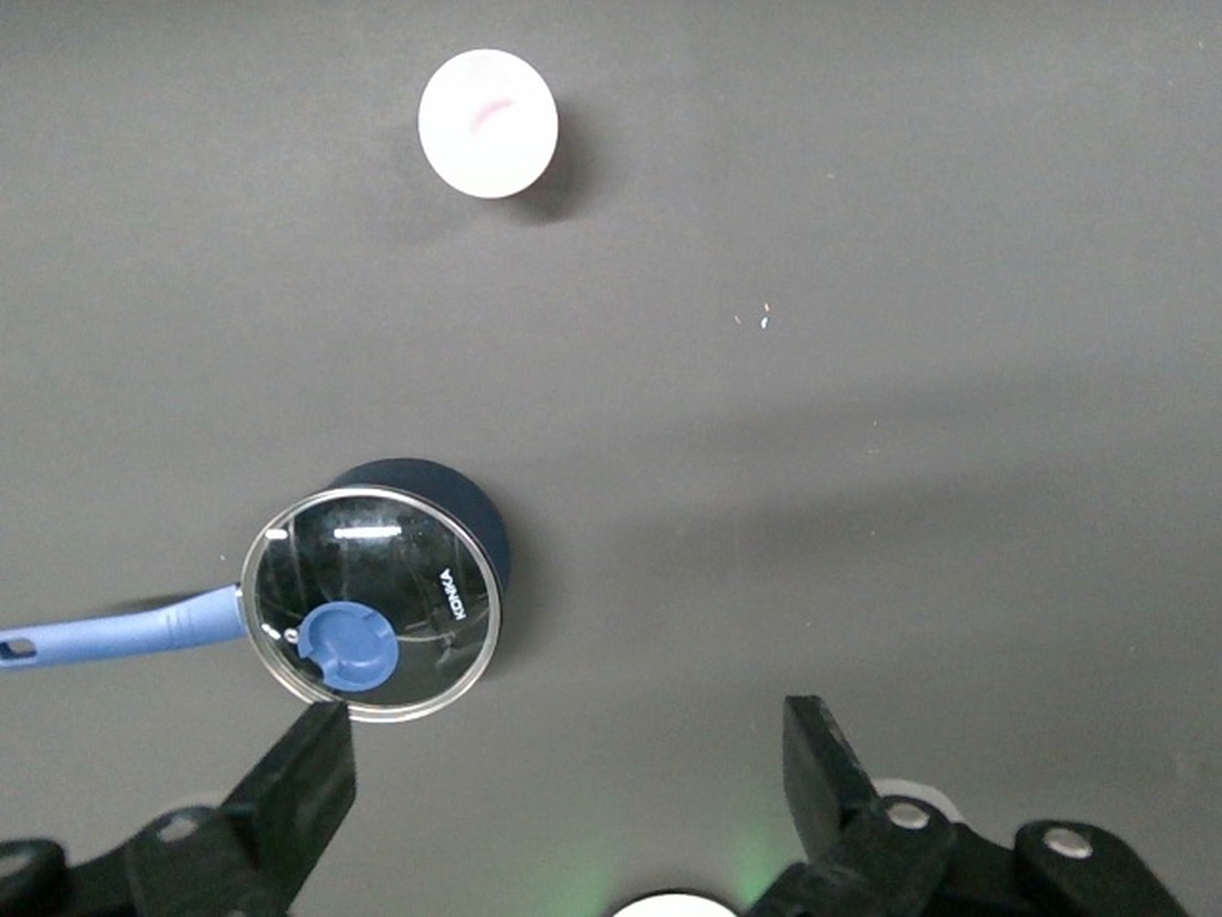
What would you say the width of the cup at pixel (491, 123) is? It's about 7.7 cm across.
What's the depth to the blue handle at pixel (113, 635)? Roughly 50.8 cm.
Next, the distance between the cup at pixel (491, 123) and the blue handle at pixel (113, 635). Close to 42.7 cm.
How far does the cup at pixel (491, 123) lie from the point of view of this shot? 41.4 cm.
